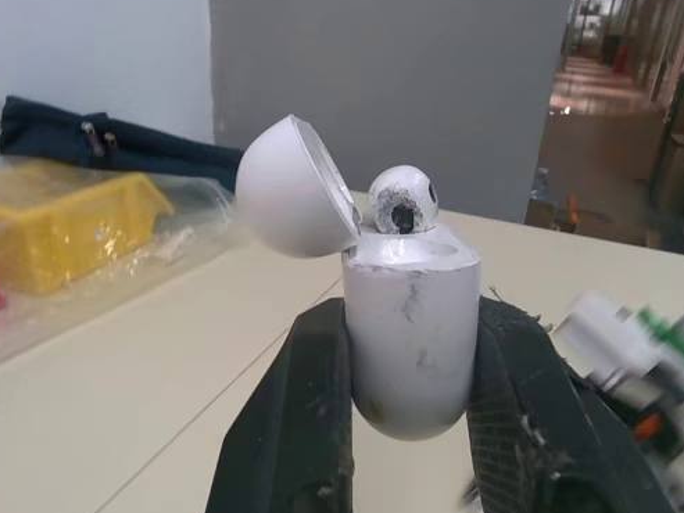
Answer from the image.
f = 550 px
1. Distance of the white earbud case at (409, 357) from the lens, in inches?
3.0
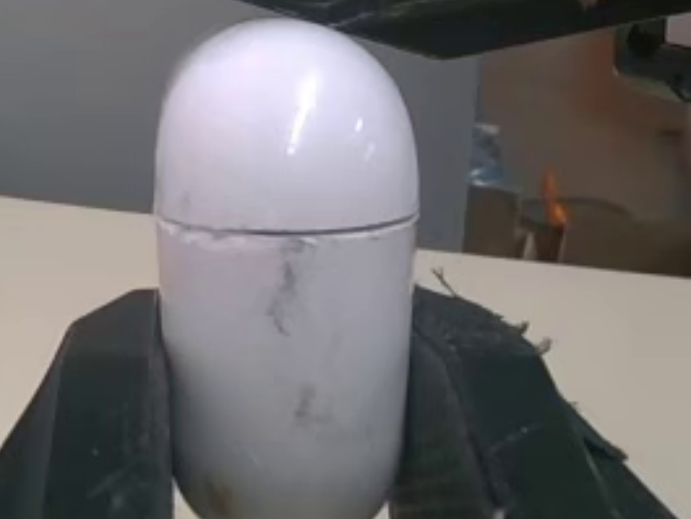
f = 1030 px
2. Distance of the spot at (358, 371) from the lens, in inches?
3.1
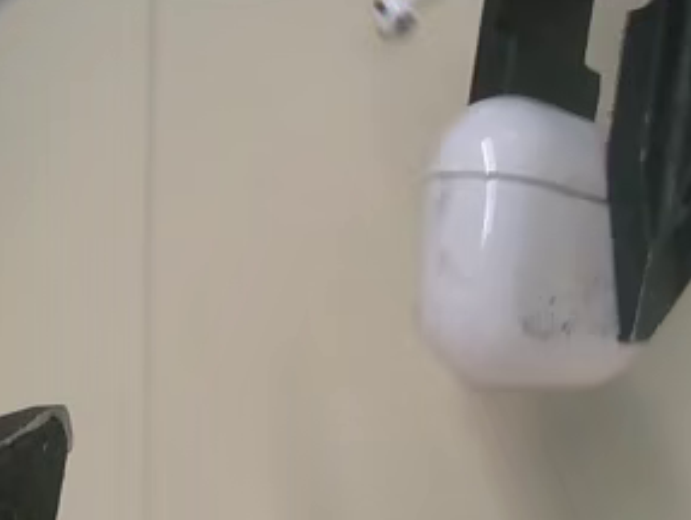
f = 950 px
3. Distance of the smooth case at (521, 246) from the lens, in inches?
5.9
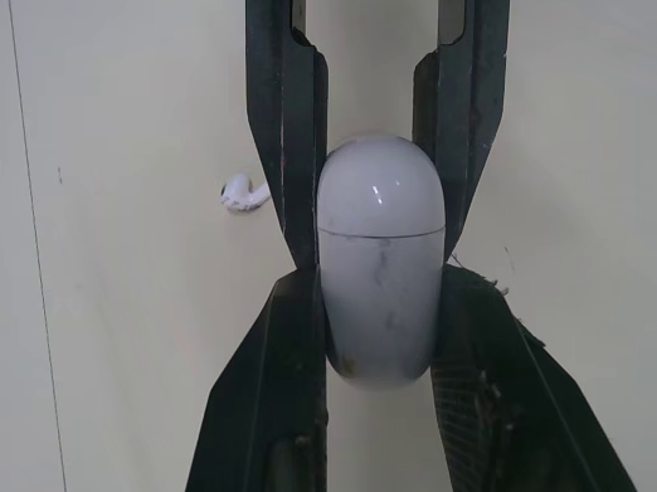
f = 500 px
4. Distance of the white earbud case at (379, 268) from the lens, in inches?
3.0
